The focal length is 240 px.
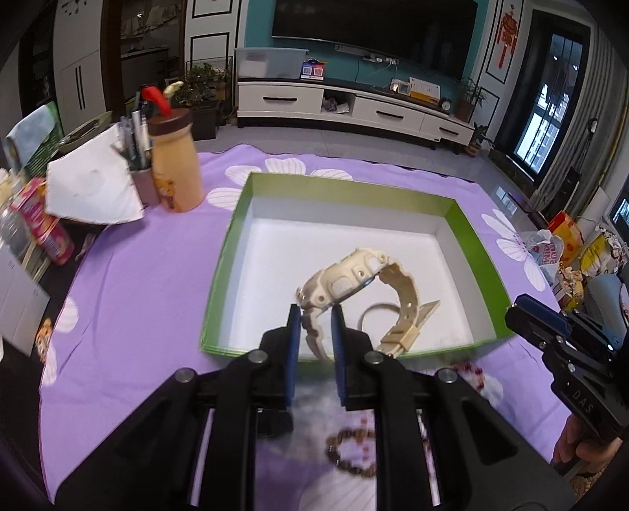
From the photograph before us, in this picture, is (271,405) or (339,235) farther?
(339,235)

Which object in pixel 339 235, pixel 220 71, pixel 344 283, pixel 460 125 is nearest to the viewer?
pixel 344 283

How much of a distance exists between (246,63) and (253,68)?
0.201 ft

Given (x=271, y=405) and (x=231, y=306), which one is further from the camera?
(x=231, y=306)

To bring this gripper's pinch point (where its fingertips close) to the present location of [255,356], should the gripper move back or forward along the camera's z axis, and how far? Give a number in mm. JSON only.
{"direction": "back", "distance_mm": 53}

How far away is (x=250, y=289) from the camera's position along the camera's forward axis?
9.59 inches

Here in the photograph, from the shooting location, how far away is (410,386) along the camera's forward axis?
61mm

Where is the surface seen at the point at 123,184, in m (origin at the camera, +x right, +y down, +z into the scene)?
(-0.271, -0.092, 0.255)

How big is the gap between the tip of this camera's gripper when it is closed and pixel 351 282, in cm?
3.6

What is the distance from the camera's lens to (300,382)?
18.8 cm

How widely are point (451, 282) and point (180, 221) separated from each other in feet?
1.240

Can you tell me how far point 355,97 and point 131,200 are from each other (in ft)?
5.560

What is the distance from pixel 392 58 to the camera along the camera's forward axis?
1.444m

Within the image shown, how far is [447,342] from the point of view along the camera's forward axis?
0.225 m

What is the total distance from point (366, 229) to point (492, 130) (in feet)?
9.304

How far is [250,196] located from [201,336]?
0.586 ft

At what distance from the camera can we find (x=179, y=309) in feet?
0.704

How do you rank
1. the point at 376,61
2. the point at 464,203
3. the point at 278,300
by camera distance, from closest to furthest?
1. the point at 278,300
2. the point at 464,203
3. the point at 376,61

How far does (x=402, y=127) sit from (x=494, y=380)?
1.930 meters

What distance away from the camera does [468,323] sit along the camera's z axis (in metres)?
0.240

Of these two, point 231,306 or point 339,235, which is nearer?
point 231,306

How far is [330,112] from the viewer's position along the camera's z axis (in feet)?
5.216

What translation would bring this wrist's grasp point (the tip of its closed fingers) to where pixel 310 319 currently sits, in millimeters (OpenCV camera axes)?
(-2, -2, -21)

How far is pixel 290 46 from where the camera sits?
4.489 ft

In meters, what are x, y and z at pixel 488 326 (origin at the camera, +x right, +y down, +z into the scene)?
(0.192, 0.085, 0.205)

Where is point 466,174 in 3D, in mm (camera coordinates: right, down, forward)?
(1294, -640, 1691)

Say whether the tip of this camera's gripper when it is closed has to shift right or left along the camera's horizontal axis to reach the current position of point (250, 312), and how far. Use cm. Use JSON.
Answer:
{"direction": "left", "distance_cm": 6.2}
